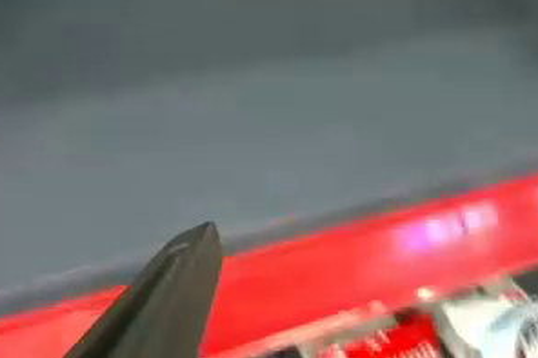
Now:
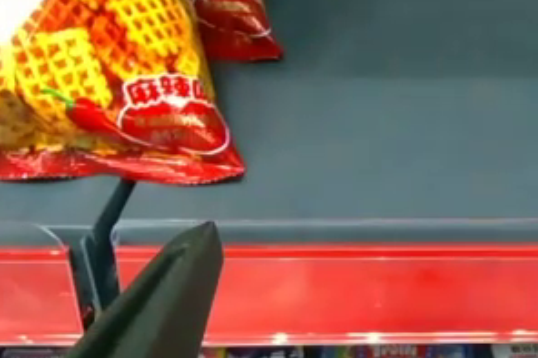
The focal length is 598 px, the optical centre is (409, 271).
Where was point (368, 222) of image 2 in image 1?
[51, 280]
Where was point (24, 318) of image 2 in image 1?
out of view
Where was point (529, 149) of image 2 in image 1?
[226, 152]
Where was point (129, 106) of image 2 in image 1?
out of view
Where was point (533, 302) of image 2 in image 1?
[263, 310]
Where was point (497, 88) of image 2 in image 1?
[183, 90]
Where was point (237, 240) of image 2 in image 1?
out of view
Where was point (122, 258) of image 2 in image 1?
out of view
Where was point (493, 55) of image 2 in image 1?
[174, 54]
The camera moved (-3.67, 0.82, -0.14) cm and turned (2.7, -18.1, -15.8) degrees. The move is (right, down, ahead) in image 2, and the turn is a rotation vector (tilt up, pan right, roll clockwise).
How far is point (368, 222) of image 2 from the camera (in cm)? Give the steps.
In image 1: (51, 280)
Lens distortion: small
Corrected for the turn = (51, 280) rotated by (-2.7, 18.1, 15.8) degrees = (277, 243)
Shift in x = 277 - 368 = -91 px
Pixels from centre = 277 - 409 = -132 px
Depth = (focal length * move right - pixels from centre * move ahead) / shift = (598 * (-3.67) - (-132) * (-0.14)) / (-91) = (-2194.66 - 18.48) / (-91) = -2213.14 / (-91) = 24.3 cm
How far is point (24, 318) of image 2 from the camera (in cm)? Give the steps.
In image 1: out of view, so can't triangulate
Depth: about 25.0 cm
